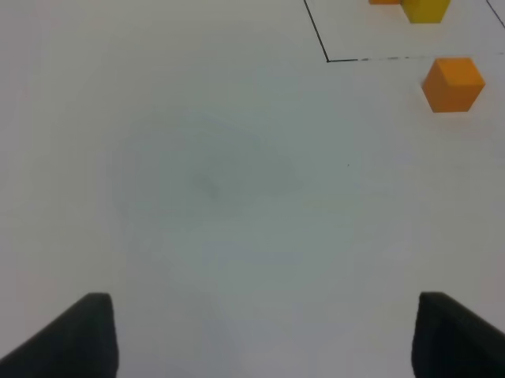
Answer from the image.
[request] To center the gripper on the orange block at pixel <454, 83>, go left or right?
(A) right
(B) left
[reply] A
[request] how far is the orange block at pixel <454, 83> in front of gripper along the direction its pointing
(A) 19.6 cm
(B) 36.8 cm
[reply] B
